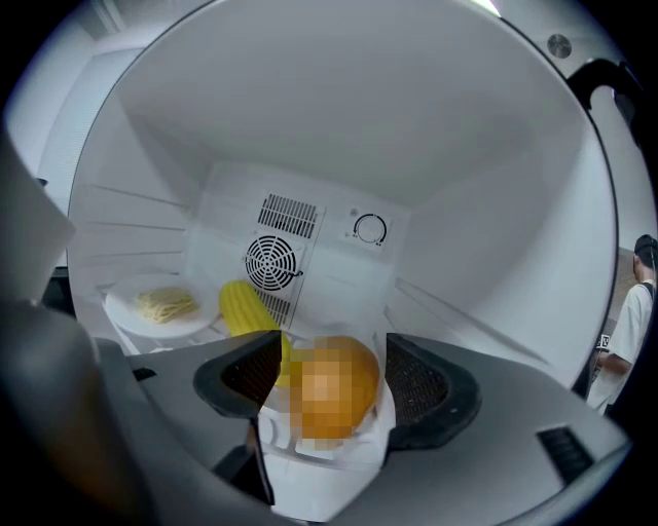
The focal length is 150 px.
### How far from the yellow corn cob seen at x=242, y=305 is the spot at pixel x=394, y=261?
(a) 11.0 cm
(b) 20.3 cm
(b)

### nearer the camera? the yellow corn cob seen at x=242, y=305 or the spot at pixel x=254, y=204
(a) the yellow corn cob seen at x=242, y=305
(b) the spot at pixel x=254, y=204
(a)

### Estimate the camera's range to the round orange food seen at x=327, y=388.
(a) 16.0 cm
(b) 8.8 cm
(b)

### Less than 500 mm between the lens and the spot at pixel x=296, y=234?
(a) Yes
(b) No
(a)

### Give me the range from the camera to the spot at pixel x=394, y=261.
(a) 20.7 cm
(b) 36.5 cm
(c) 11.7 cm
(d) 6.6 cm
(a)

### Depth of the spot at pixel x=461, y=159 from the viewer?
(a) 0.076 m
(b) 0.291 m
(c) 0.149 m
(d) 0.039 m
(a)

